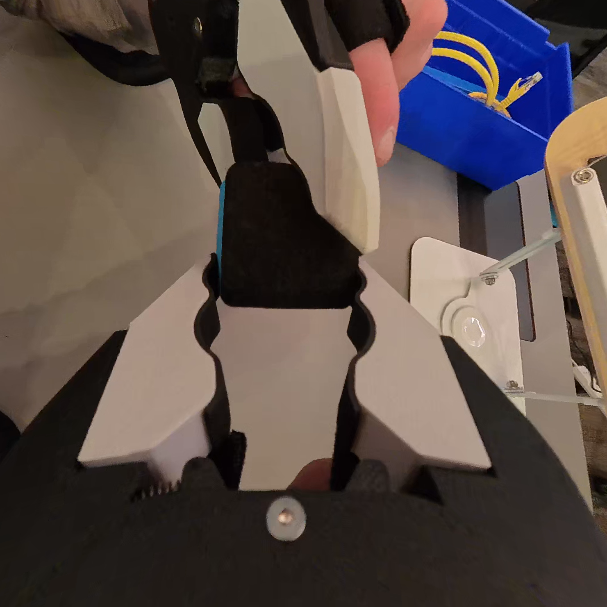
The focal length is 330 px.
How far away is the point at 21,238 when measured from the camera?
26.5 cm

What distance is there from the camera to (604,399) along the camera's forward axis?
25.5cm

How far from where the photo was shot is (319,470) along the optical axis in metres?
0.300

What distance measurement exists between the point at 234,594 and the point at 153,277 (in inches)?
11.60

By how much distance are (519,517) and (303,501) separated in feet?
0.116

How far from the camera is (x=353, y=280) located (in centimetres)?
12.2

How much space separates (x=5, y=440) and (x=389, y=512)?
0.289 m

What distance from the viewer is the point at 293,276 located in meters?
0.116

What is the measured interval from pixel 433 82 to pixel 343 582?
436 mm

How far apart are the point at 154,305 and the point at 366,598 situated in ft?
0.279

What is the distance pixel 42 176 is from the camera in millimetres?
281

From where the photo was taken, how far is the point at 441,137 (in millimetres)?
426

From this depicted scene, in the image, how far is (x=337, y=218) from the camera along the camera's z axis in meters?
0.108

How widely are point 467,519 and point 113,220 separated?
335mm

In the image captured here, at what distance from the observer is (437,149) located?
45.0 cm

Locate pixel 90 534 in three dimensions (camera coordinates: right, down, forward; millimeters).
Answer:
(-31, 33, 47)

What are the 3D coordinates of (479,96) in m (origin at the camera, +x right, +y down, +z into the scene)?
(0.255, -0.306, 0.489)

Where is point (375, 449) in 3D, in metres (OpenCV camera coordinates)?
(0.014, 0.030, 0.072)
